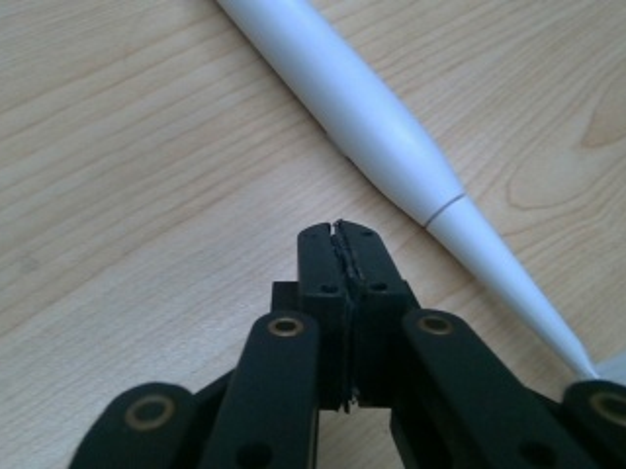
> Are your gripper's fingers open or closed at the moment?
Closed, or very nearly so
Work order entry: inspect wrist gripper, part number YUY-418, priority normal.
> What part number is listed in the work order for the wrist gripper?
The part number listed is YUY-418.
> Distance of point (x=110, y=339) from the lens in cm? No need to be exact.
12 cm
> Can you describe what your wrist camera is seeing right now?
I see a smooth, white, tapered object lying diagonally on a light wood-grain surface, with a thin seam where its narrow end begins. My black gripper reaches in from the bottom of the view.
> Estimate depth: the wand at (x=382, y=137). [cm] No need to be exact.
13 cm
